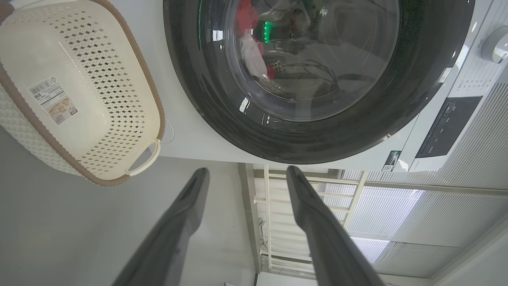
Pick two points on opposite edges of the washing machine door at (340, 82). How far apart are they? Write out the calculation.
Real size ≈ 45.6 cm
Edges: (179, 82), (437, 82)
Size in the image = 437 - 179 = 258 px
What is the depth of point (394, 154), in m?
0.443
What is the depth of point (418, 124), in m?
0.394
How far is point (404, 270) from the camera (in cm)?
217.5
